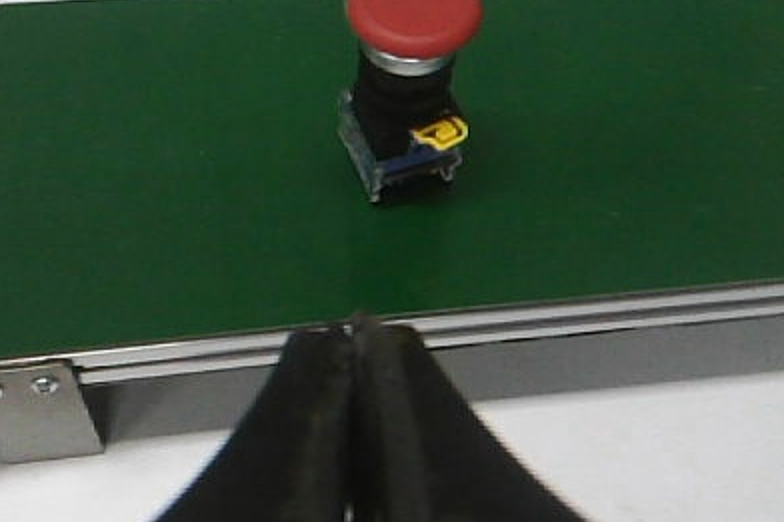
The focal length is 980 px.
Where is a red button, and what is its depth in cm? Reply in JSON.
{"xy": [413, 7], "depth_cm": 26.7}
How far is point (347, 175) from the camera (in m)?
0.328
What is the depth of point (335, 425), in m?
0.095
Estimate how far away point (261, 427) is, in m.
0.091
